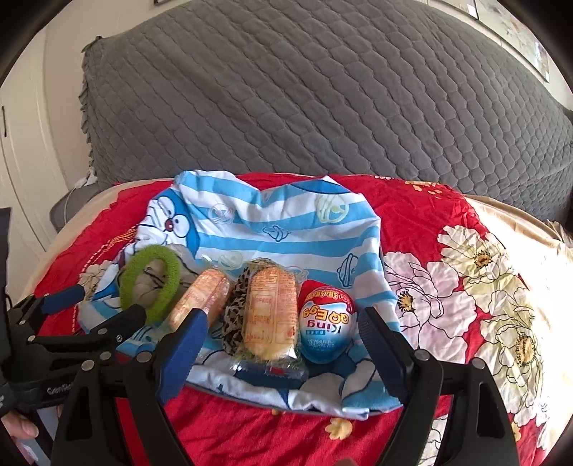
Measured from the camera, the surface at (118, 190) is 475 millimeters away.
In this image, the depth of the red floral bedspread located at (429, 229) is roughly 273 millimeters.
Taking the toy egg located at (327, 323) as the reference, the blue-and-white striped cartoon cloth located at (271, 229) is farther away by 118 millimeters.
The camera's distance to the grey quilted cover located at (322, 90) comes out to 383 millimeters.
